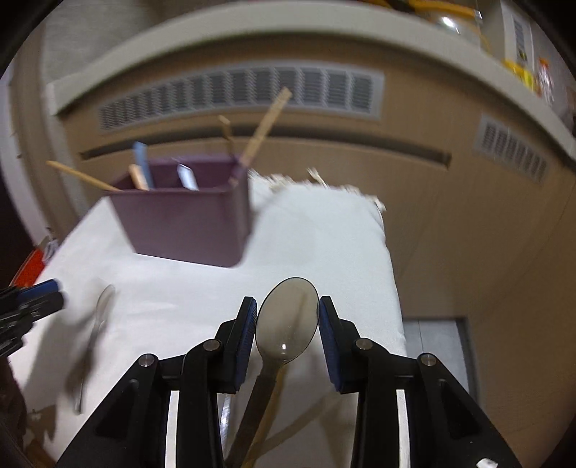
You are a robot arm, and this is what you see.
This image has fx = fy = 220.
Question: How much more remote from the camera is point <265, 72> than the smoky translucent spoon located at <288, 320> in inches?
Answer: Roughly 5.5 in

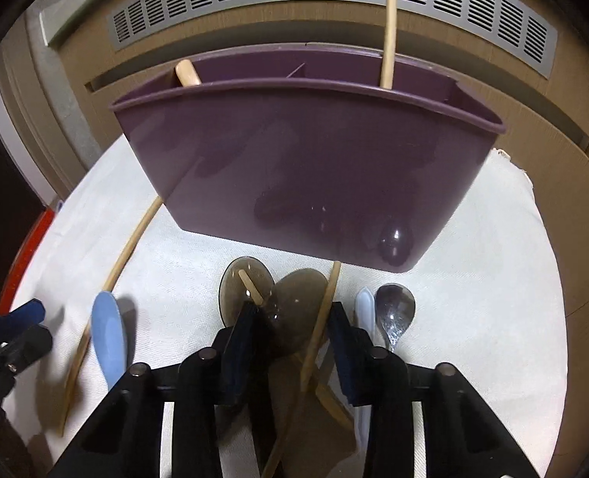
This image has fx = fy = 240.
Question: How much more remote from the camera is point <214, 212> than point <315, 389> in inches?
Answer: Roughly 1.3 in

